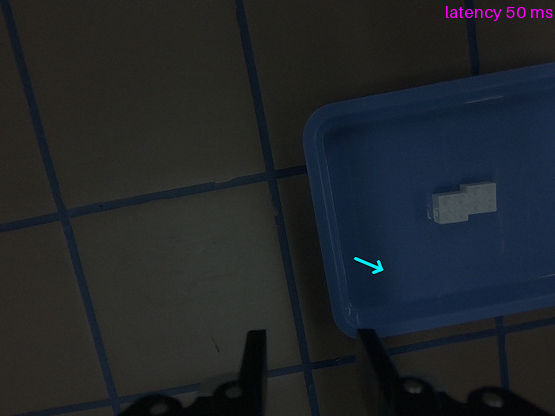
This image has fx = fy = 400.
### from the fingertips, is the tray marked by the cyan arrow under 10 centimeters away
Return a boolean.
false

